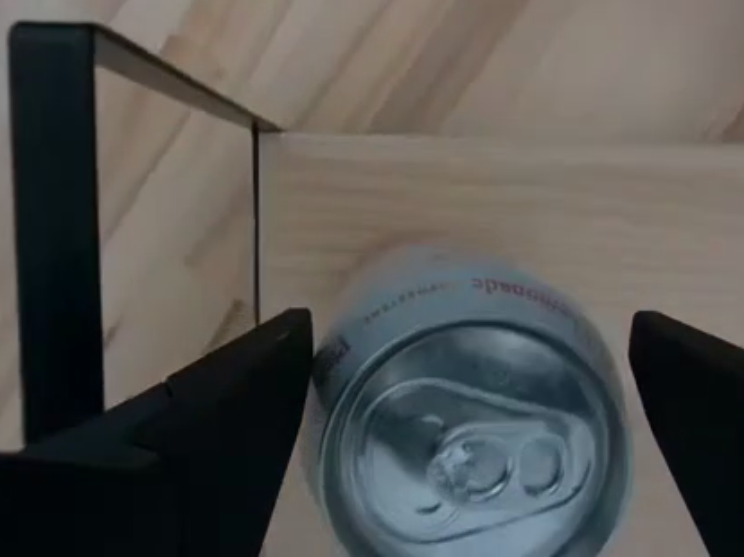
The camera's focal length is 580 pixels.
The side-to-side move that centers the gripper on the white can at (464, 439) is 0.003m left.
The gripper, to aim squarely at the white can at (464, 439), must move in the image down.
The white can at (464, 439) has a depth from the camera of 0.100m.
